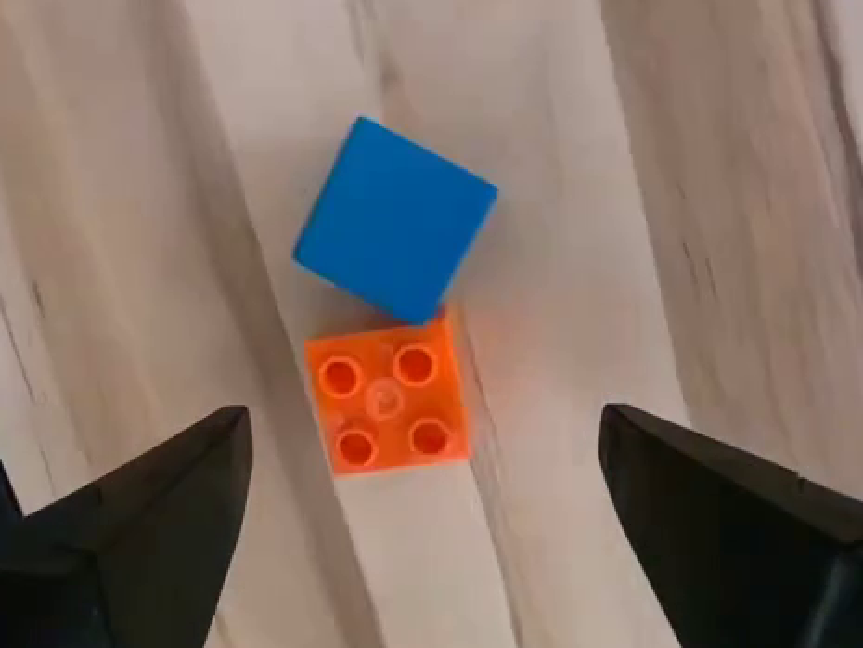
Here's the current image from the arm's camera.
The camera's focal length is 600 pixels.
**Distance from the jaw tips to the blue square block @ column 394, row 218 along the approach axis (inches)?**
0.9

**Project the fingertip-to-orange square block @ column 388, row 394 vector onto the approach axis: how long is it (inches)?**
0.8

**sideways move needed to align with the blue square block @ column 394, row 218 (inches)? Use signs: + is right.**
-0.3

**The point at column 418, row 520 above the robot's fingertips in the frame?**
no

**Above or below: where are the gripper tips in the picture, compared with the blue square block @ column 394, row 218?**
below

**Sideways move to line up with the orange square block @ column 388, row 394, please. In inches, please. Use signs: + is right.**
-0.3

